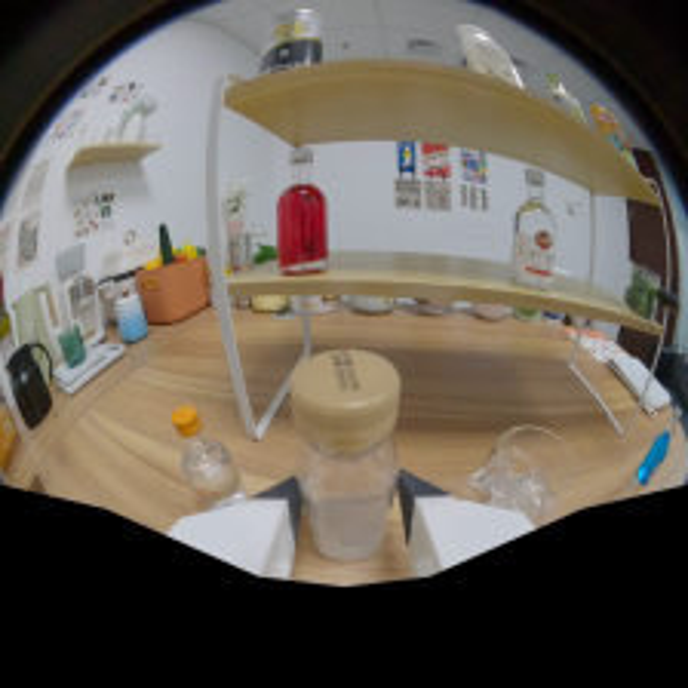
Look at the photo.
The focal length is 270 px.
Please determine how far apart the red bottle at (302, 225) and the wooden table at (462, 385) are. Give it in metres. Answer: Around 0.281 m
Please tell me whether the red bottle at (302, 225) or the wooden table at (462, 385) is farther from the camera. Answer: The wooden table
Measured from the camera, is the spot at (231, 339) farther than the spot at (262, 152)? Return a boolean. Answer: False
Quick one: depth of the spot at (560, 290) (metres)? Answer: Around 0.173 m
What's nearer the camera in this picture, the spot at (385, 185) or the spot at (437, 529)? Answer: The spot at (437, 529)
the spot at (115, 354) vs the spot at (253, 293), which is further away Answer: The spot at (115, 354)
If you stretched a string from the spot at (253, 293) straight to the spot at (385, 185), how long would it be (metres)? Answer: Around 1.893 m
